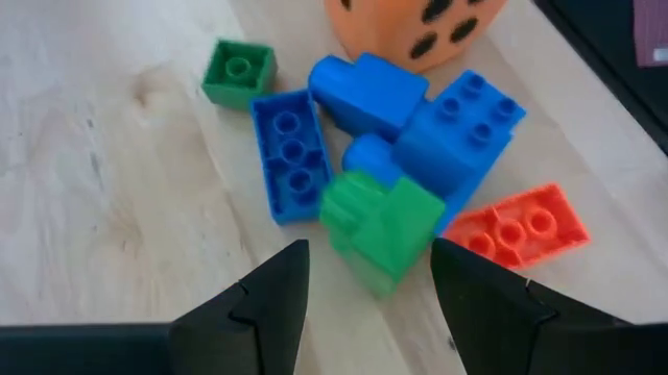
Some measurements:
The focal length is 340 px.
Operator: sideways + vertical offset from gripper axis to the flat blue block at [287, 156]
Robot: 0.04 m to the left, then 0.01 m up
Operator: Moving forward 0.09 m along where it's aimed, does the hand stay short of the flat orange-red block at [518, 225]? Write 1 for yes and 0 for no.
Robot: 0
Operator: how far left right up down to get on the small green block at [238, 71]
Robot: 0.06 m to the left, then 0.05 m up
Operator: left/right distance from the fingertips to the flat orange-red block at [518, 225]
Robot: 0.07 m to the right
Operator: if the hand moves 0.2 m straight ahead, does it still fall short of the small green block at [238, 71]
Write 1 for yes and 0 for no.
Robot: 0
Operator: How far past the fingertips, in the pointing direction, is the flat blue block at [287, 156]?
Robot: 0.07 m
